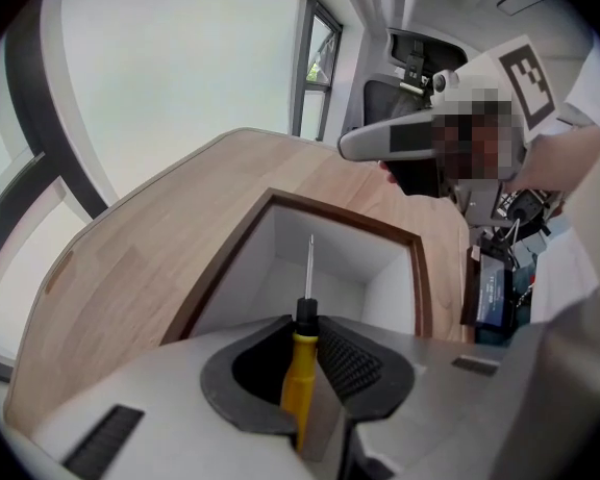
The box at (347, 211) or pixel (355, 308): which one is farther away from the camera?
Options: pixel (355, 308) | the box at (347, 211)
pixel (355, 308)

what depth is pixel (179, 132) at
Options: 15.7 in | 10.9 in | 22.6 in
22.6 in

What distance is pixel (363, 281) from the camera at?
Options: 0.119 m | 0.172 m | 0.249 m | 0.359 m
0.172 m

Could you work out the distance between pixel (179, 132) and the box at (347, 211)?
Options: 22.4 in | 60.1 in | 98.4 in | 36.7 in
36.7 in

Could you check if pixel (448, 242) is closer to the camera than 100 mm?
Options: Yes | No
No

